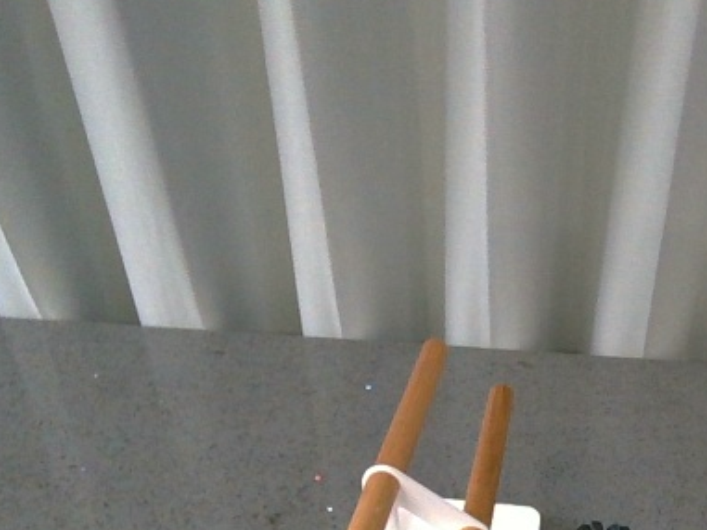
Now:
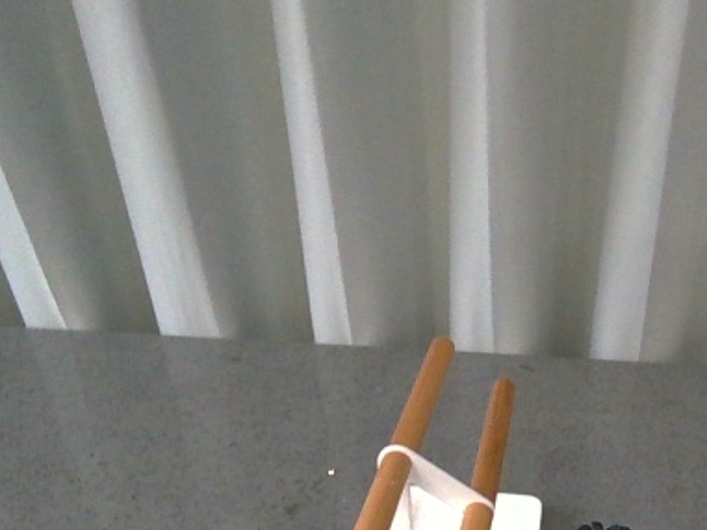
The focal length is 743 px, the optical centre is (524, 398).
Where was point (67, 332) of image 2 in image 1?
[42, 322]
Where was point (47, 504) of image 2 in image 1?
[13, 512]
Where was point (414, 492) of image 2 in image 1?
[402, 512]
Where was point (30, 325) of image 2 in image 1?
[2, 314]
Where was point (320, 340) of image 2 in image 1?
[308, 332]
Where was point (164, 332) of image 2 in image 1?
[144, 323]
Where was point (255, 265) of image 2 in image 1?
[239, 254]
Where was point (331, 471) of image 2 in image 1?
[317, 477]
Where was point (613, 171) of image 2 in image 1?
[618, 158]
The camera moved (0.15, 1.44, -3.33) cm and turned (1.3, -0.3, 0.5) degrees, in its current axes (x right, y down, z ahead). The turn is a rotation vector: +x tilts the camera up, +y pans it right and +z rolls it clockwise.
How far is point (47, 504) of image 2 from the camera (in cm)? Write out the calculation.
Match in image 1: (13, 512)
Lens distortion: too large to triangulate
Depth by eye ≈ 52.4 cm
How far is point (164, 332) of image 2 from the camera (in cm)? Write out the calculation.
Match in image 1: (144, 323)
Lens distortion: small
Without the rotation = (144, 323) rotated by (-1.3, 0.3, -0.5) degrees = (149, 343)
Shift in x = 149 - 164 = -15 px
Pixels from centre = 149 - 524 = -375 px
Depth = (focal length * move right - pixels from centre * move ahead) / shift = (743 * 0.15 - (-375) * (-3.33)) / (-15) = (111.45 - 1248.75) / (-15) = -1137.3 / (-15) = 75.8 cm
